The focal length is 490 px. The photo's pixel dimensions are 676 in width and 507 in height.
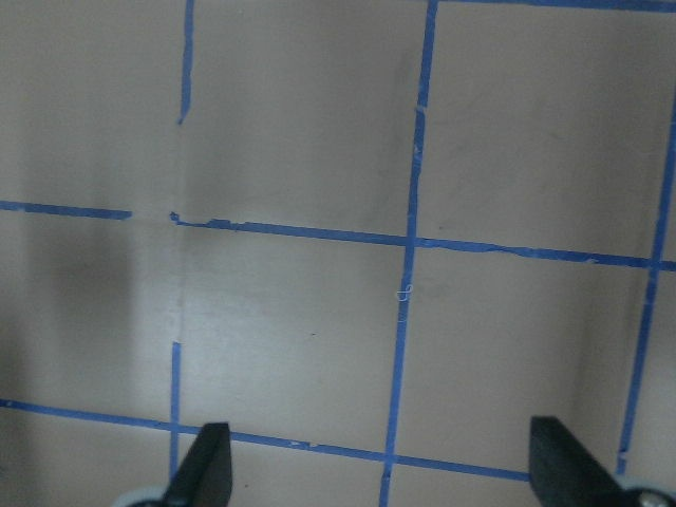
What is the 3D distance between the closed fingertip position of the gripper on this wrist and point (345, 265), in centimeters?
35.7

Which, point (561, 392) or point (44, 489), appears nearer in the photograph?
point (561, 392)

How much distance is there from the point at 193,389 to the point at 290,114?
321 millimetres

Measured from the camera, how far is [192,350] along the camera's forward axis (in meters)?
0.55

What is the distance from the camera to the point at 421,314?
0.51m

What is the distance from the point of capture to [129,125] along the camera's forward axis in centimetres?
52.2

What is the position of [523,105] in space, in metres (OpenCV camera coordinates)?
(0.176, -0.143, 0.473)

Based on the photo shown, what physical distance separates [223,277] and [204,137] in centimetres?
14.9

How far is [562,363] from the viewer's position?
0.50 m

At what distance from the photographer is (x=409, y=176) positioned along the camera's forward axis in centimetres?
49.5

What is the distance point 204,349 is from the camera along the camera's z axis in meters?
0.55

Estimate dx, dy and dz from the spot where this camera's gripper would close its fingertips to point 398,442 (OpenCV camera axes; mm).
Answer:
(52, 147, 373)

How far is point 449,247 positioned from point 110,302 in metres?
0.38

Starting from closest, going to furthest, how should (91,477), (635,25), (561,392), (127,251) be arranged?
(635,25), (561,392), (127,251), (91,477)

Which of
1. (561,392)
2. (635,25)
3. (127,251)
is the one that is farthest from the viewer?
(127,251)

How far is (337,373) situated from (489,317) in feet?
0.56

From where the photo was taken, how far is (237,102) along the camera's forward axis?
505 mm

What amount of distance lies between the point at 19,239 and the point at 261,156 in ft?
0.97

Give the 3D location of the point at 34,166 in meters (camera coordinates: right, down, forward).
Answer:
(-0.338, -0.096, 0.540)

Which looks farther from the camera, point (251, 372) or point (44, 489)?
point (44, 489)

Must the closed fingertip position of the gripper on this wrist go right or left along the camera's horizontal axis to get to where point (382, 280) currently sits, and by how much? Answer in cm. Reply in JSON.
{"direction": "right", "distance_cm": 3.3}

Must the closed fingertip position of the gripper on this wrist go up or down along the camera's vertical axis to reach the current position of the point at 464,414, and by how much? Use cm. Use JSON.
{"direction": "down", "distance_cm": 11.3}

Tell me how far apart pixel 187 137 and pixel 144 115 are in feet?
0.17

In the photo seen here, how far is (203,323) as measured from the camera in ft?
1.78

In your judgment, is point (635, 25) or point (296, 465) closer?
point (635, 25)

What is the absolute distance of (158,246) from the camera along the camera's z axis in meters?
0.54

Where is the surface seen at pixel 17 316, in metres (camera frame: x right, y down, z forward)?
(-0.375, 0.073, 0.568)
